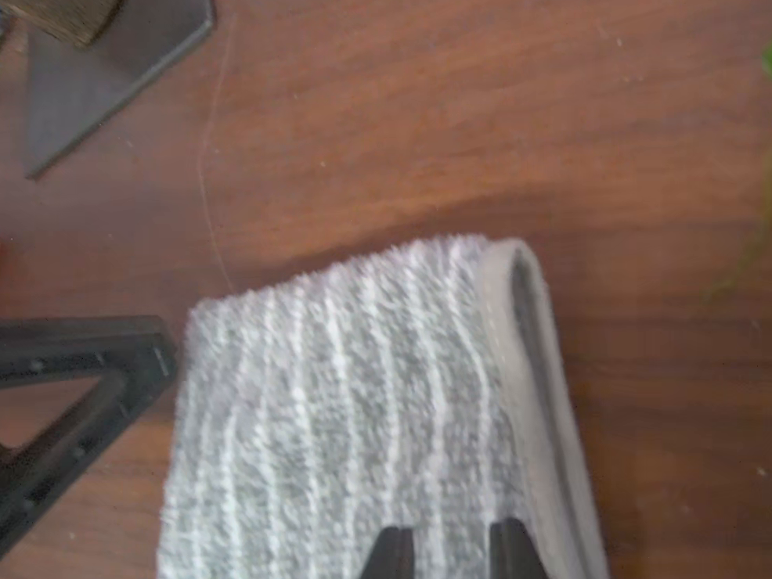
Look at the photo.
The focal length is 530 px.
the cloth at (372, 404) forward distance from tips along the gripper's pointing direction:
4.3 centimeters
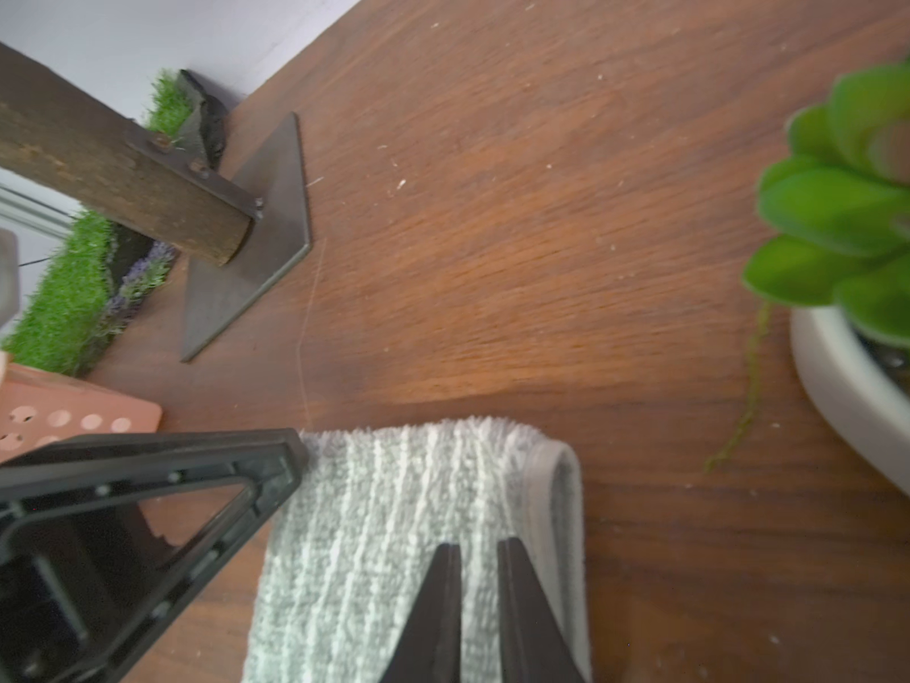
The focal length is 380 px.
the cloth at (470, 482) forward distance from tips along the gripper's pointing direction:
2.5 centimeters
